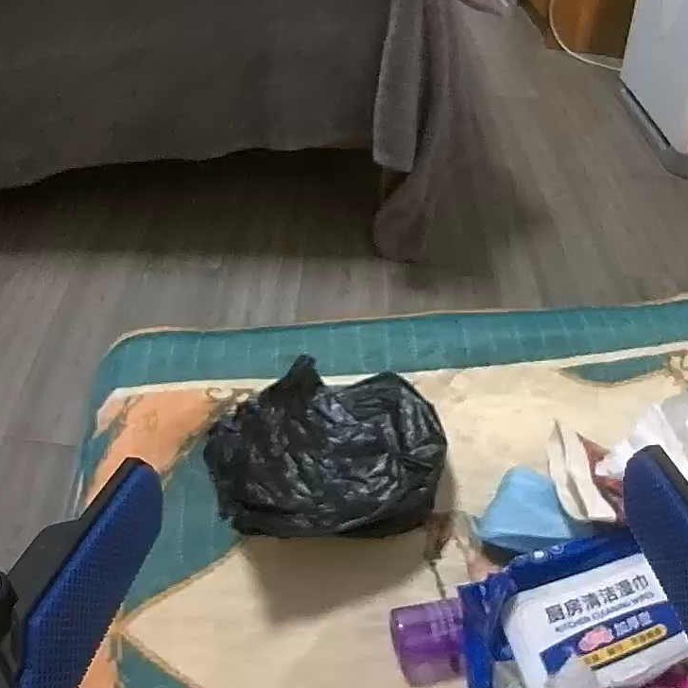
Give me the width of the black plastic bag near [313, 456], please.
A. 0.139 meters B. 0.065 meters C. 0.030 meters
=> A. 0.139 meters
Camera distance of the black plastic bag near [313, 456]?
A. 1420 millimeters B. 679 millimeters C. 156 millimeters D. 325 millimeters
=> D. 325 millimeters
